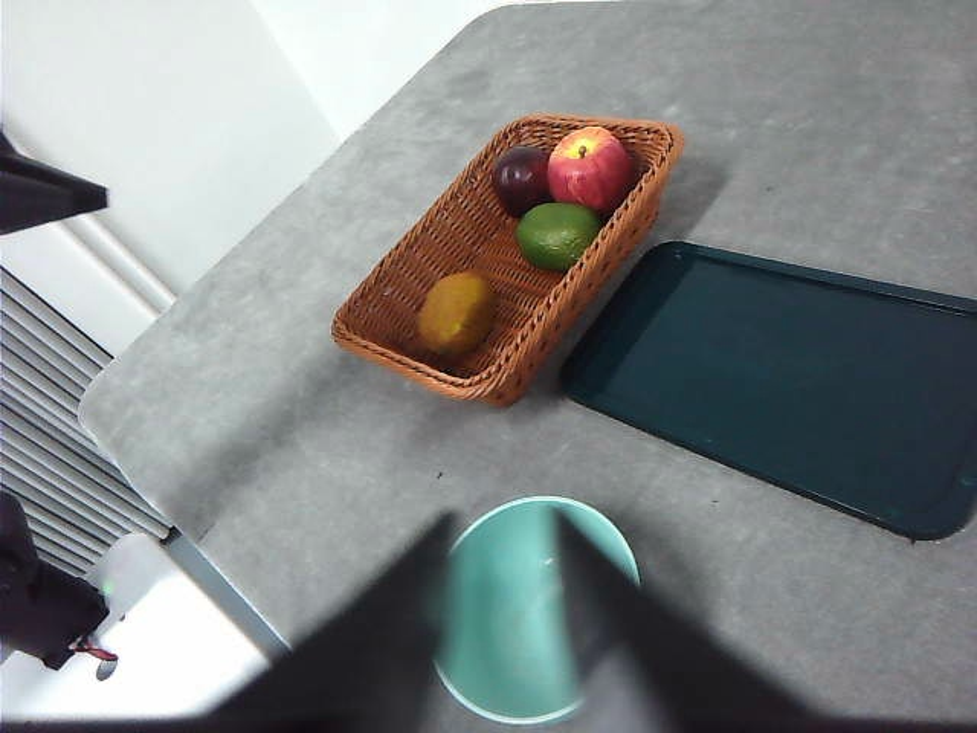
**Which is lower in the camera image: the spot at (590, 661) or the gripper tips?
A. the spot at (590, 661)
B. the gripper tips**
A

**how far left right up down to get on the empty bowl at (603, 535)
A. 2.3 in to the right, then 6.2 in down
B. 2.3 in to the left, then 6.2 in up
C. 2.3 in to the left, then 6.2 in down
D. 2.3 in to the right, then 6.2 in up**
A

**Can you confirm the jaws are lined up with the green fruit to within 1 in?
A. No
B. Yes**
A

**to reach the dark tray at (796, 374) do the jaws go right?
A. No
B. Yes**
B

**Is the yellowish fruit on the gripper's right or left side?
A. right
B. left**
B

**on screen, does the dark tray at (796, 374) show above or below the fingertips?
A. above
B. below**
A

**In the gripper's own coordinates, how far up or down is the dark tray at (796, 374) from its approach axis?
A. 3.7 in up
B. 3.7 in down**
B

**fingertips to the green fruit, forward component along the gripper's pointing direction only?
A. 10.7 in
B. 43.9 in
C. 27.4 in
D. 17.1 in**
D

